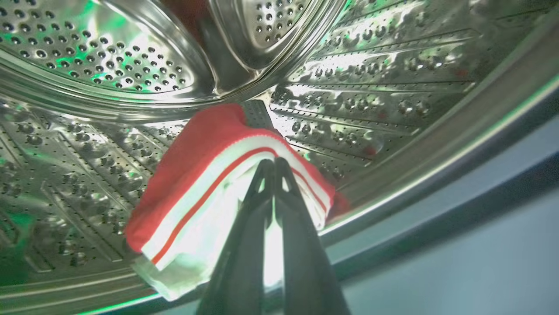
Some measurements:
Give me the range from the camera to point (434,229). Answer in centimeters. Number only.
11.7

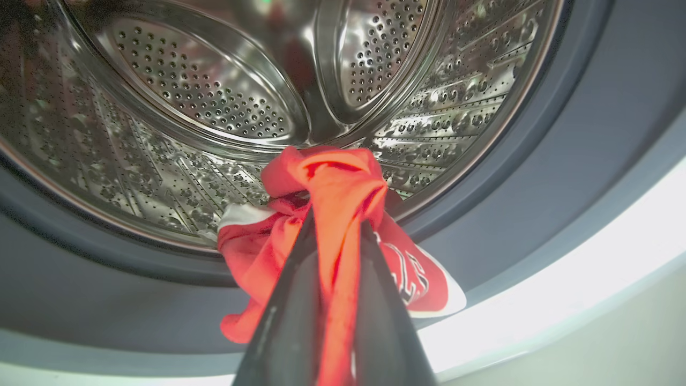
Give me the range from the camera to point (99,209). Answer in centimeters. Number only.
16.0

